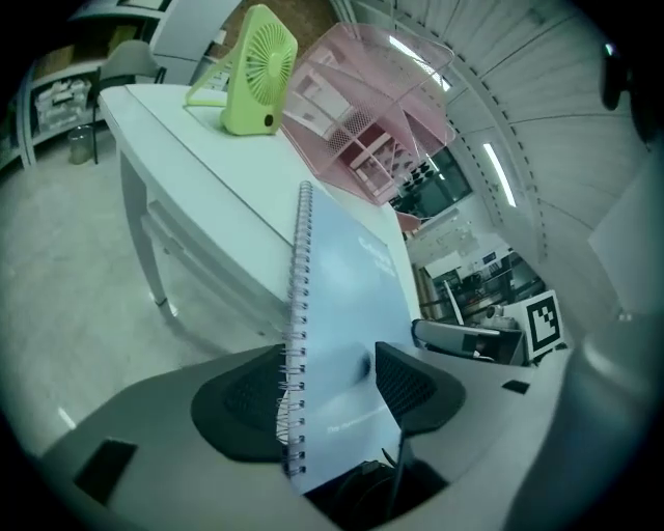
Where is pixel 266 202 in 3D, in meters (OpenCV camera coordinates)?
(-0.057, -0.059, 0.130)

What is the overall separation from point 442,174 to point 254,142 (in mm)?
4905

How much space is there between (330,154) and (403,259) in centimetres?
29.6

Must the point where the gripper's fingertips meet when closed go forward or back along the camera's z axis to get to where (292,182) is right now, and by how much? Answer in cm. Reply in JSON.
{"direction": "forward", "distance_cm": 6.8}

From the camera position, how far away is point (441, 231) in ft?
11.36

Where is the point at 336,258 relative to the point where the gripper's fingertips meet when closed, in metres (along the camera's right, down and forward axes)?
(-0.001, -0.062, 0.041)

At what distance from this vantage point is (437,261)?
3900 mm

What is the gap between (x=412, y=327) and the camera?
0.622 feet

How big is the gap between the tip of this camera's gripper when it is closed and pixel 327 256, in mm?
72

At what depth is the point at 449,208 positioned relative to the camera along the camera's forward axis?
3.54 meters

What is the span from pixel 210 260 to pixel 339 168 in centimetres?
39.0

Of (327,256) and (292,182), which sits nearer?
(327,256)

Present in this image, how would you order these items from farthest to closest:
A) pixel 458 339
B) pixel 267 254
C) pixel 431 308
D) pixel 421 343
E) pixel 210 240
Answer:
pixel 431 308, pixel 421 343, pixel 458 339, pixel 267 254, pixel 210 240

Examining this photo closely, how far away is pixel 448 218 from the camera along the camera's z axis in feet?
10.86

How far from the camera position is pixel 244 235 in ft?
0.33

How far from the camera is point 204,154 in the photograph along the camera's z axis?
3.95 inches

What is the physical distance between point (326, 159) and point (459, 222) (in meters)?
4.49

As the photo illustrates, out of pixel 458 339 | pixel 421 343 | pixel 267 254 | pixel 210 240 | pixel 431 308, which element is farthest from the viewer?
pixel 431 308

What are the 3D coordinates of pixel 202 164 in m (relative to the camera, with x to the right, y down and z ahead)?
(-0.106, -0.087, 0.095)

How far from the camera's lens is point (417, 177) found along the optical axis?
11.532 ft

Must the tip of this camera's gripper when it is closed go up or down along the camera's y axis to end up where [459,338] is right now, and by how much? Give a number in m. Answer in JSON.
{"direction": "down", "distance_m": 0.024}

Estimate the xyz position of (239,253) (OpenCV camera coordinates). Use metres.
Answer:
(-0.058, -0.009, 0.092)

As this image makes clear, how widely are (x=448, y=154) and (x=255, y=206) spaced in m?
5.03

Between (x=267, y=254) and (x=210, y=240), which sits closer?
(x=210, y=240)

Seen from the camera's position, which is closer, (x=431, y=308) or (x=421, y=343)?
(x=421, y=343)

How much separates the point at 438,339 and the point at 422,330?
0.02 metres

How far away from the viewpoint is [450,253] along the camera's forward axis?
365.7 cm
